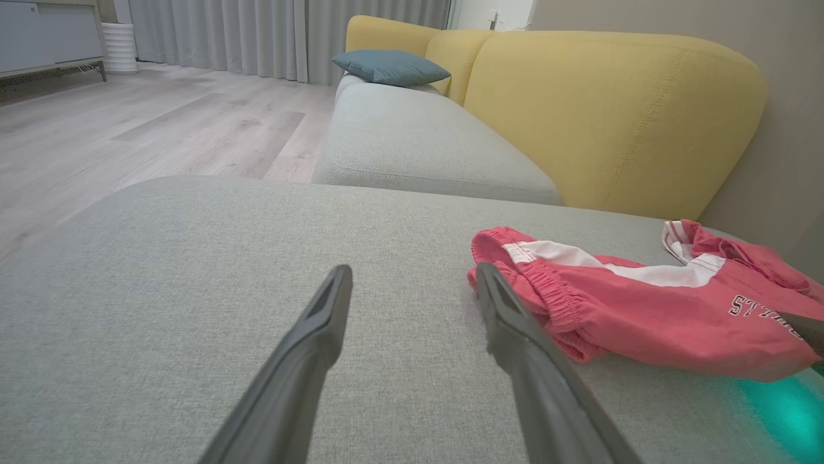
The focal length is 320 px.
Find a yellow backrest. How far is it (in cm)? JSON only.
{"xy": [627, 108], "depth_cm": 61.9}
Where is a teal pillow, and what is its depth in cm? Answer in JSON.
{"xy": [399, 68], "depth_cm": 157.8}
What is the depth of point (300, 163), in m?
1.463
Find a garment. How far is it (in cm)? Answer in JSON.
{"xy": [687, 316], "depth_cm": 22.8}
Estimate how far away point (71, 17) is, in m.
1.793
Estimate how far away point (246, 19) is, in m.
3.003
